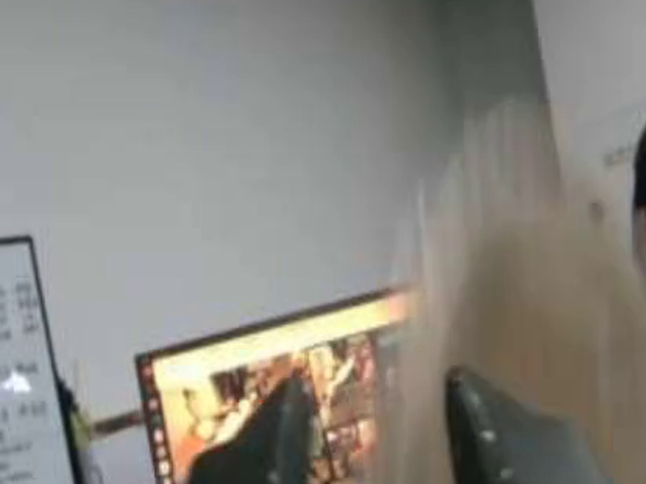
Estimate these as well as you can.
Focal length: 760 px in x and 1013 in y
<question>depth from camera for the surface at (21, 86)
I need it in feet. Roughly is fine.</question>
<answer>9</answer>
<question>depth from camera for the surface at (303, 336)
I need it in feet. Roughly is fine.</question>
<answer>4</answer>
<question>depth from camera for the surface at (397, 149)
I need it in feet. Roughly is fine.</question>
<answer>17</answer>
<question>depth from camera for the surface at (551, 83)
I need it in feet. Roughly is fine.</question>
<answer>17</answer>
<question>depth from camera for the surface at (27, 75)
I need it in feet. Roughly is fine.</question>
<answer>10</answer>
